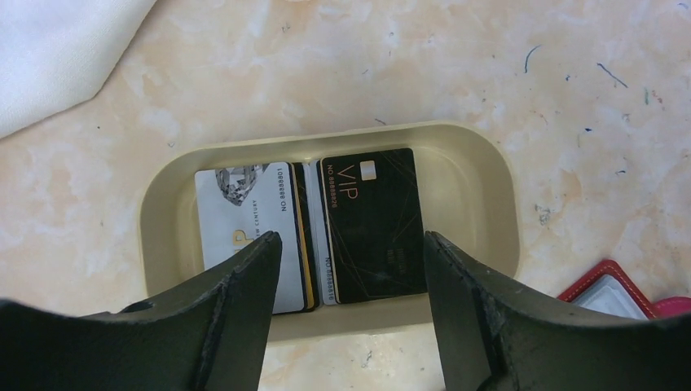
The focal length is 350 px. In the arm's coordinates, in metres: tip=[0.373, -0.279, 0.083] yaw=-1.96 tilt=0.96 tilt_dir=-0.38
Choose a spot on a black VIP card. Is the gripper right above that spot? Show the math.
Black VIP card: at (370, 199)
Going straight down, the gripper lands at: (352, 237)
Error right in the image ≈ 0.011 m
Error up in the image ≈ 0.022 m
Image right, in the arm's axes = (cos(yaw), sin(yaw)) = (cos(-1.96), sin(-1.96)) = (-0.379, -0.925)
Image up, in the arm's axes = (-sin(yaw), cos(yaw)) = (0.925, -0.379)
Move = error right × image right + error up × image up = 0.011 × (-0.379, -0.925) + 0.022 × (0.925, -0.379) = (0.016, -0.019) m
Target = tip + move = (0.373, -0.279) + (0.016, -0.019) = (0.389, -0.298) m
Distance to move = √(0.016² + (-0.019)²) = 0.025 m
Lined up (within 0.02 m)? 0.025 ≥ 0.02, so no
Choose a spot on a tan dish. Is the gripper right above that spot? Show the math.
Tan dish: at (461, 167)
Going straight down, the gripper lands at: (352, 237)
Error right in the image ≈ 0.067 m
Error up in the image ≈ 0.043 m
Image right, in the arm's axes = (cos(yaw), sin(yaw)) = (cos(-1.96), sin(-1.96)) = (-0.379, -0.925)
Image up, in the arm's axes = (-sin(yaw), cos(yaw)) = (0.925, -0.379)
Move = error right × image right + error up × image up = 0.067 × (-0.379, -0.925) + 0.043 × (0.925, -0.379) = (0.014, -0.078) m
Target = tip + move = (0.373, -0.279) + (0.014, -0.078) = (0.387, -0.357) m
Distance to move = √(0.014² + (-0.078)²) = 0.079 m
Lined up (within 0.02 m)? 0.079 ≥ 0.02, so no
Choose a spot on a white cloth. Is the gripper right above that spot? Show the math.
White cloth: at (65, 37)
Going straight down, the gripper lands at: (352, 237)
Error right in the image ≈ -0.157 m
Error up in the image ≈ 0.108 m
Image right, in the arm's axes = (cos(yaw), sin(yaw)) = (cos(-1.96), sin(-1.96)) = (-0.379, -0.925)
Image up, in the arm's axes = (-sin(yaw), cos(yaw)) = (0.925, -0.379)
Move = error right × image right + error up × image up = -0.157 × (-0.379, -0.925) + 0.108 × (0.925, -0.379) = (0.159, 0.104) m
Target = tip + move = (0.373, -0.279) + (0.159, 0.104) = (0.532, -0.175) m
Distance to move = √(0.159² + 0.104²) = 0.190 m
Lined up (within 0.02 m)? 0.190 ≥ 0.02, so no
